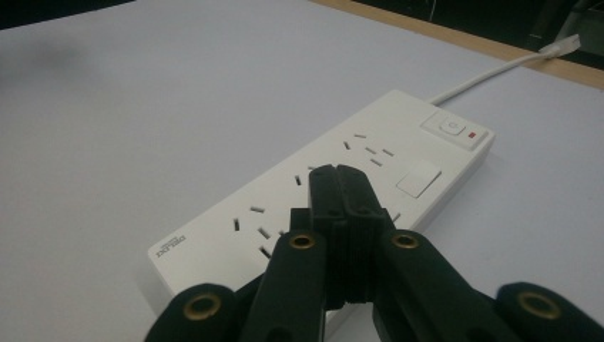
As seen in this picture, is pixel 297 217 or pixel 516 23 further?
pixel 516 23

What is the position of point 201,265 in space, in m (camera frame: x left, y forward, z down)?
(0.048, 0.148, 0.045)

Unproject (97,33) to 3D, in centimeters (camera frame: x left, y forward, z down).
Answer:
(26.4, 39.7, -17.7)

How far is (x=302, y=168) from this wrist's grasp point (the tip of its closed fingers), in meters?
0.082

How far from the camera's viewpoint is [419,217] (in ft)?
0.544

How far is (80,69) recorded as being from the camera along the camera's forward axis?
0.331 m

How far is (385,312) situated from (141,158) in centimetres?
21.9

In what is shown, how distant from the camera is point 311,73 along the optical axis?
0.321 meters

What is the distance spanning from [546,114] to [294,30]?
0.292m

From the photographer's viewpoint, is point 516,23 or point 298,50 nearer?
point 298,50

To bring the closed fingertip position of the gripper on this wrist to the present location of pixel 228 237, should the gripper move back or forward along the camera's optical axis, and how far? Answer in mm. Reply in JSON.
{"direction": "forward", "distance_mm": 46}

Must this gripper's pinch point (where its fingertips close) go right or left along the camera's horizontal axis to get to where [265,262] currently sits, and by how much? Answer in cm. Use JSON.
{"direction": "left", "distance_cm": 2.6}

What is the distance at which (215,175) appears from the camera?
222 millimetres

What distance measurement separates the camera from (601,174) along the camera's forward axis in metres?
0.220

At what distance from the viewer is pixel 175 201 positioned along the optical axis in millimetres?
206

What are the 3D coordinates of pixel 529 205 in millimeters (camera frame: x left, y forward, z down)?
(-149, 201, 23)

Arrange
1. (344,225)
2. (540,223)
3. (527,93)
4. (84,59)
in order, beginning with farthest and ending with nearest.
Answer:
(84,59)
(527,93)
(540,223)
(344,225)

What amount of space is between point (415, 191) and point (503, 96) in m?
0.192

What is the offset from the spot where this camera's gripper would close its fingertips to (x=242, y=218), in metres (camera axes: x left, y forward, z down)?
(0.040, 0.055, 0.019)

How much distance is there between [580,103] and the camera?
28.3 cm

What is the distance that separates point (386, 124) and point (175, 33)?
318 millimetres

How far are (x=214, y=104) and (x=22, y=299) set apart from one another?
189mm

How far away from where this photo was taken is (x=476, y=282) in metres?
0.165

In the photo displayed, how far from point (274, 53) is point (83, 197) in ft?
0.793

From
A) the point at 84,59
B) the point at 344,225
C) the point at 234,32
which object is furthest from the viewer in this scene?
the point at 234,32

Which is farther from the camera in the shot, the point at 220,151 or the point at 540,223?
the point at 220,151

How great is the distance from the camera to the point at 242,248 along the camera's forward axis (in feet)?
0.507
